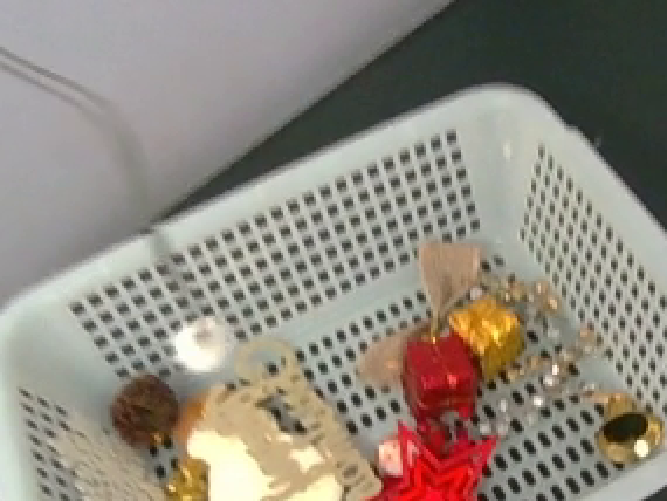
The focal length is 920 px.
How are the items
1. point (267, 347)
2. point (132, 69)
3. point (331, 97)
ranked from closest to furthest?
point (267, 347), point (132, 69), point (331, 97)

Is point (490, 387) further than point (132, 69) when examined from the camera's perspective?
No

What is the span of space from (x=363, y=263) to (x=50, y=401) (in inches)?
7.94

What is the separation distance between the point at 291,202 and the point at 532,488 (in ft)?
0.708

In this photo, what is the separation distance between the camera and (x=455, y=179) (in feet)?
1.887

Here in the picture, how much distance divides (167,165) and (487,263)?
0.281m

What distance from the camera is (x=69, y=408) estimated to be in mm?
539

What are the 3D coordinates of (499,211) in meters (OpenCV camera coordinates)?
(0.108, -0.025, 0.588)

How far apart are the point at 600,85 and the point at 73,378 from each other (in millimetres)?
425

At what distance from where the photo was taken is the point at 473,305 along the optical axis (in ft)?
1.769

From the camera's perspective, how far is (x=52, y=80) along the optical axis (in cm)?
63.8

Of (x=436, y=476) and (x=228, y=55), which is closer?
(x=436, y=476)

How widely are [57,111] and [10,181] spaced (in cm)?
5.9

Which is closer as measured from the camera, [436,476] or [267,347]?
[436,476]

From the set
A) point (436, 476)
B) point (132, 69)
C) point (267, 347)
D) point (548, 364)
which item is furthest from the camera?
point (132, 69)

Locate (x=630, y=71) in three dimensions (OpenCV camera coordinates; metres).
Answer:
(0.226, -0.136, 0.682)

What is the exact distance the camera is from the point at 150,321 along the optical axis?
0.563 m

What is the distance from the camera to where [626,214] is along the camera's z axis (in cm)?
47.6

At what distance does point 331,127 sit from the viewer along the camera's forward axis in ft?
2.352

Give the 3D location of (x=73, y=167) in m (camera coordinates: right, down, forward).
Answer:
(-0.184, -0.059, 0.685)

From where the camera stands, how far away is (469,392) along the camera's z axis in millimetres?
512

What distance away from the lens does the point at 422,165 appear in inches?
22.18

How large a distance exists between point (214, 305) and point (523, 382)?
19.3 centimetres
